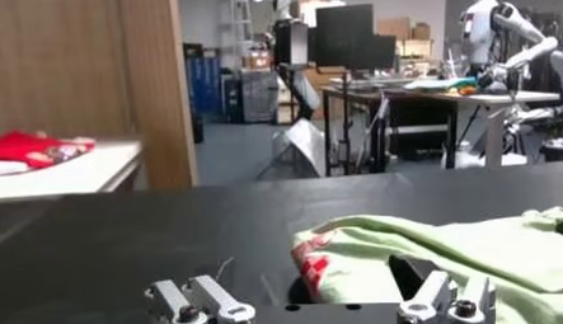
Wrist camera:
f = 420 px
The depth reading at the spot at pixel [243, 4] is 732.4 centimetres.
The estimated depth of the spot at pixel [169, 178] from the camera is 120.9 centimetres.
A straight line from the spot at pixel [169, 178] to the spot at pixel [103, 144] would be 20.9 centimetres long.
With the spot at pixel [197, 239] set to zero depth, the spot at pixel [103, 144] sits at 61.4 centimetres.
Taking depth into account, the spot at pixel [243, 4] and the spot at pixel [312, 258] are 757.9 centimetres apart.
